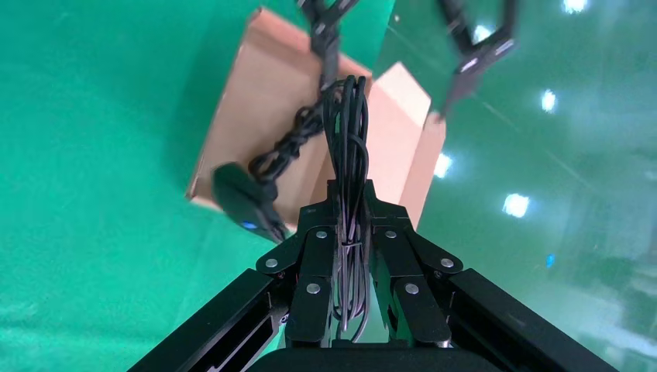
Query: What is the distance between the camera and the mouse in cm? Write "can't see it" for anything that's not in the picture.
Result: 35.1 centimetres
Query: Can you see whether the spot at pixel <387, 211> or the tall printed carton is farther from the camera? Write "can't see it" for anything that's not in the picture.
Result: can't see it
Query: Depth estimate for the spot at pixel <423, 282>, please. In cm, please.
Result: 9.0 centimetres
